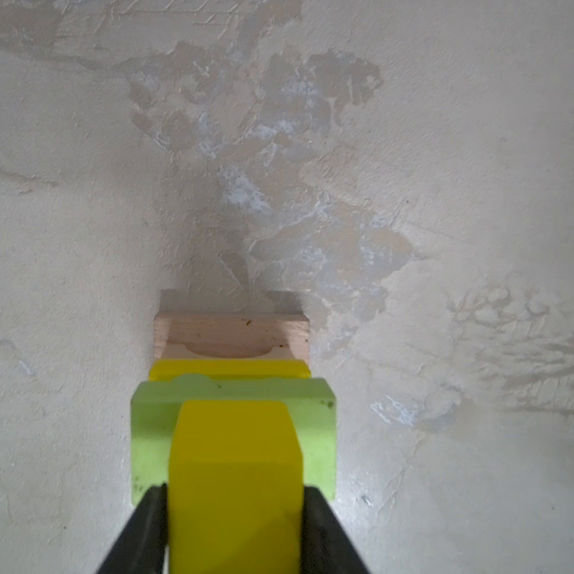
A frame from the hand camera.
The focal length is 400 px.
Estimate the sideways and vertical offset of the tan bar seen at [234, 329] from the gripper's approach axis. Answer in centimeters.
right 0.2 cm and down 3.0 cm
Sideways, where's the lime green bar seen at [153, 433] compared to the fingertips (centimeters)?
left 2.2 cm
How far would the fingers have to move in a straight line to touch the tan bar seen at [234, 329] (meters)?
0.097 m
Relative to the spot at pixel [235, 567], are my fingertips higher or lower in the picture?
higher
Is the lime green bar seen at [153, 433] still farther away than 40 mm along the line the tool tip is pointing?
no
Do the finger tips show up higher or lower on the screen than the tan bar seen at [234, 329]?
lower
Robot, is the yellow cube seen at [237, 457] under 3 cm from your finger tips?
yes
